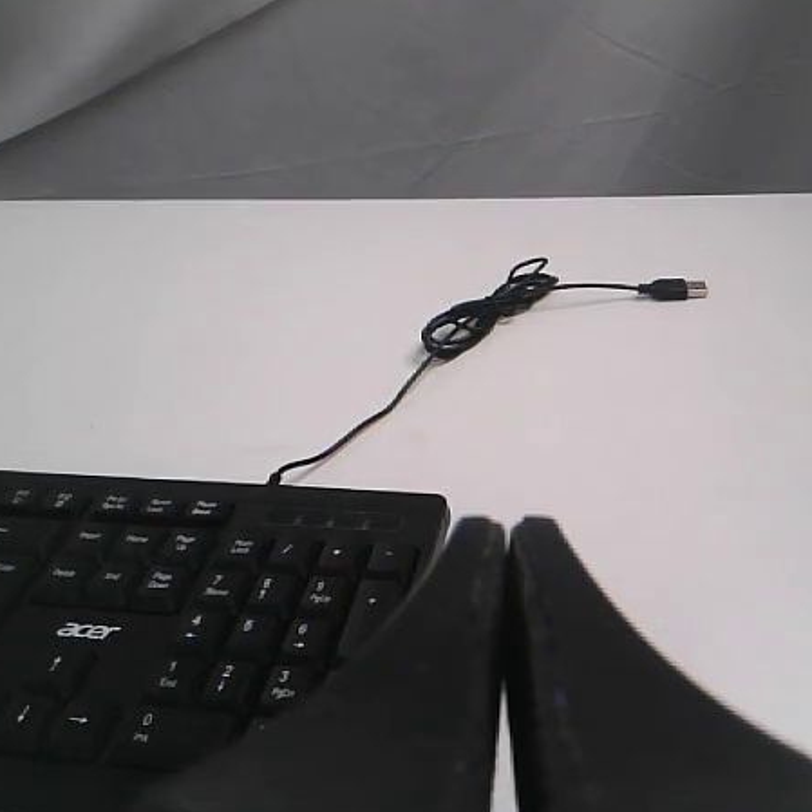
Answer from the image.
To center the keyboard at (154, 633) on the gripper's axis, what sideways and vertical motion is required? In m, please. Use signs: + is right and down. -0.113, 0.111
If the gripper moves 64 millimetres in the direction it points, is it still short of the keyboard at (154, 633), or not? yes
